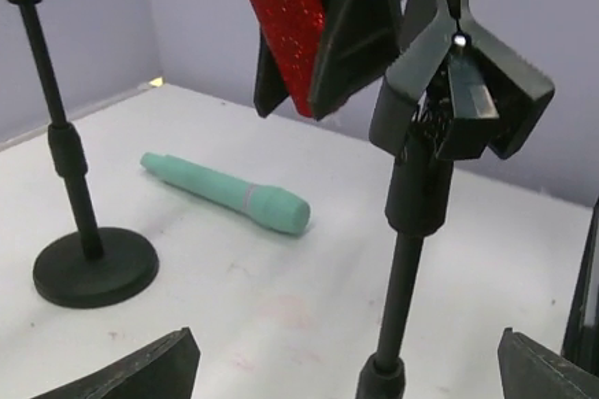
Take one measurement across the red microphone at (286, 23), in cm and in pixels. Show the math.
Physical size ≈ 3.8 cm
Edge pixels: (262, 33), (323, 8)
Size in pixels = √((323 - 262)² + (33 - 8)²) = 66 px
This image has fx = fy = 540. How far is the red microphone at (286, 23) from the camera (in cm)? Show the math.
Depth = focal length × physical size / size in pixels = 540 × 3.8 / 66 = 31.1 cm
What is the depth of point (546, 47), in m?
0.670
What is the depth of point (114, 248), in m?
0.521
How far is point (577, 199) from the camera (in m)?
0.767
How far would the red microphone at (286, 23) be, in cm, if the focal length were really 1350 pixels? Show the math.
Depth = focal length × physical size / size in pixels = 1350 × 3.8 / 66 = 77.7 cm
